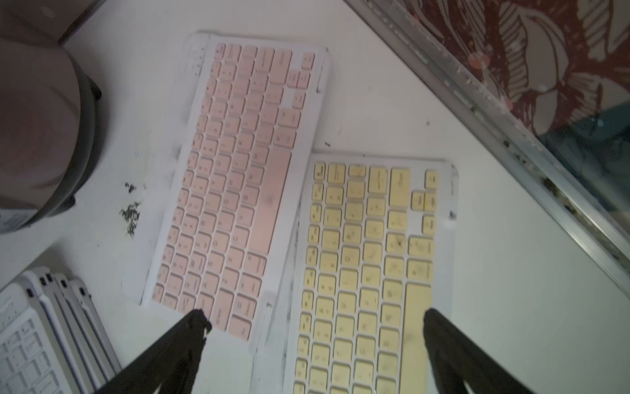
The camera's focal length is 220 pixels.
Question: Follow the gripper's pointing line: does it get within 0.05 m of the pink keypad at x=224, y=216?
Answer: no

Question: Does the TCP fall short of the pink keypad at x=224, y=216 after 0.085 m along its heading?
Answer: yes

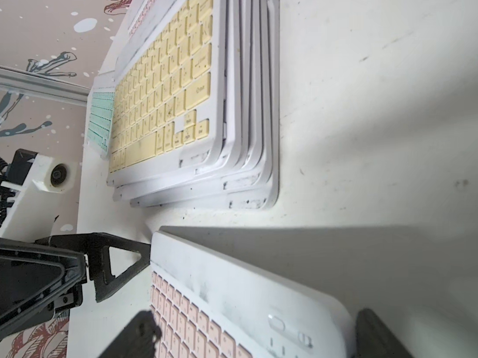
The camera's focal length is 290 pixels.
Question: Does the TCP fall short of the yellow keypad at x=163, y=88 after 0.33 m along its heading?
Answer: no

